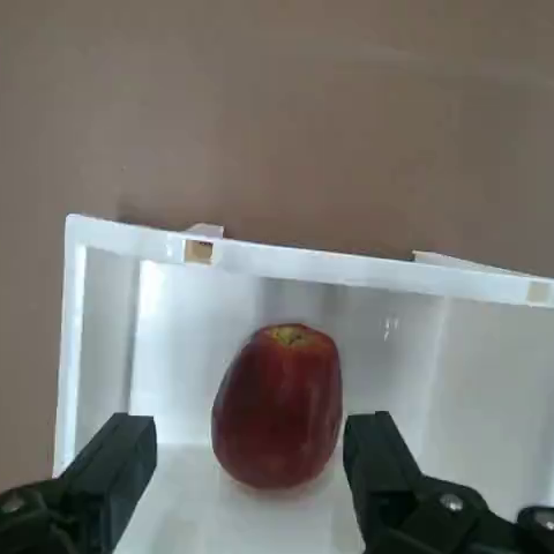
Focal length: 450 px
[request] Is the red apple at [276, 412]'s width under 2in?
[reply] nope
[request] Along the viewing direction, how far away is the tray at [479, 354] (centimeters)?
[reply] 25.3cm
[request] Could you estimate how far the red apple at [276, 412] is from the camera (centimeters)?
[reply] 22.1cm
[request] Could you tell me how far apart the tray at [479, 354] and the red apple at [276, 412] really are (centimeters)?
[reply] 12.1cm
